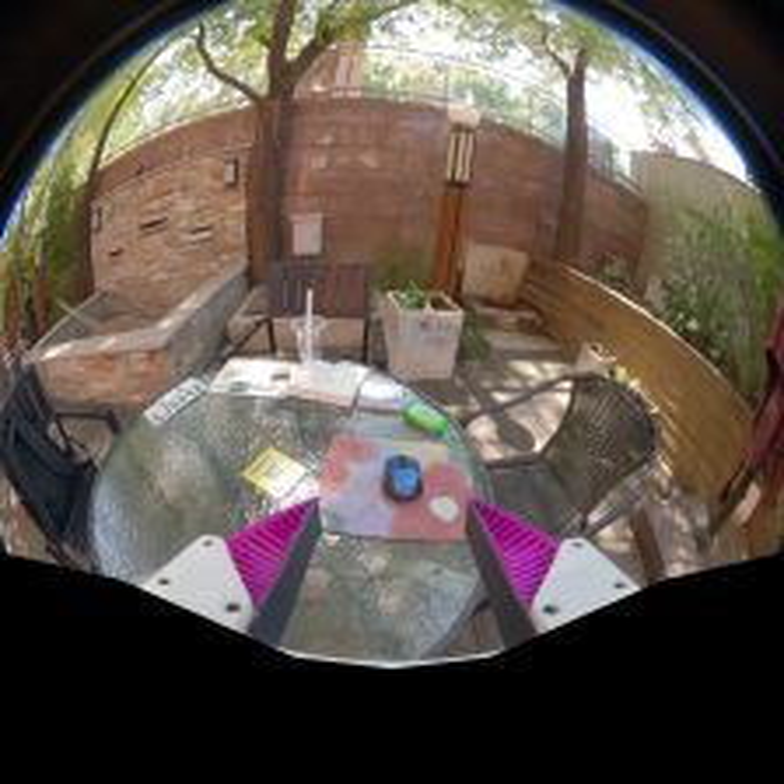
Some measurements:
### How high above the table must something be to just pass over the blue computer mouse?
approx. 3.6 cm

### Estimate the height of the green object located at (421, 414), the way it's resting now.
approx. 2.2 cm

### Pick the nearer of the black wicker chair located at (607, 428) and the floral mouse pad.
the floral mouse pad

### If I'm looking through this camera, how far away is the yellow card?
approx. 48.6 cm

